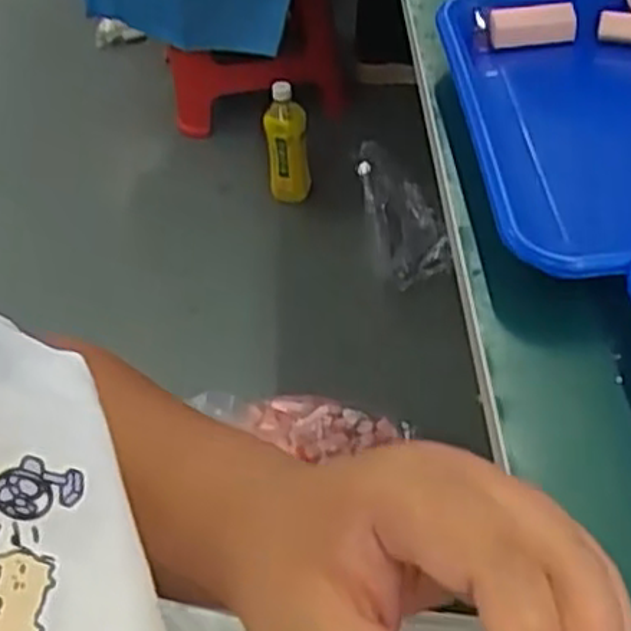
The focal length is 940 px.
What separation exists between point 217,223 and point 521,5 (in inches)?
49.24

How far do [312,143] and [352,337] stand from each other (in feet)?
1.294

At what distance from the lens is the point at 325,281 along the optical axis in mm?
1670

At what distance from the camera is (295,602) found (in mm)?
283

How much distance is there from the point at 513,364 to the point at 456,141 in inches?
6.02

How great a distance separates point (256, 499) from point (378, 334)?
53.58 inches

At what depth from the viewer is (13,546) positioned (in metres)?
0.284

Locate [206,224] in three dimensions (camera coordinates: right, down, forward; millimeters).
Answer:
(-210, -174, 1796)

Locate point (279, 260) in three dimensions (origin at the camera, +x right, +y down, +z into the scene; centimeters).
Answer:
(-6.6, -10.0, 171.8)

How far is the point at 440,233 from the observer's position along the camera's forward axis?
144.9 centimetres

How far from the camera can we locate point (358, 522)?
273mm

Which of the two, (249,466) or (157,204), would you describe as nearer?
(249,466)

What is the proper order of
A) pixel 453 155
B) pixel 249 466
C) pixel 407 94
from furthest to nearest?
pixel 407 94 → pixel 453 155 → pixel 249 466

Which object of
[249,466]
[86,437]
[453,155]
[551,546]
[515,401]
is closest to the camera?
[551,546]

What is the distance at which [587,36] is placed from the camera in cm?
55.7

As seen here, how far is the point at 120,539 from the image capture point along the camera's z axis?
0.994ft

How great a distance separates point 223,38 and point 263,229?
0.348 meters

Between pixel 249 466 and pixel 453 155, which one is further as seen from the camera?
pixel 453 155

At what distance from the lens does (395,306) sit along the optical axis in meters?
1.601

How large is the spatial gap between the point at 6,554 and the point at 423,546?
0.123 m

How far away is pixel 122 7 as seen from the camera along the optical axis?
150.2 cm

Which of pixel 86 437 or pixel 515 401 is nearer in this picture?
pixel 86 437

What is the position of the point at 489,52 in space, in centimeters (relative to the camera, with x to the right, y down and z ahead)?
(10.4, -15.8, 55.6)
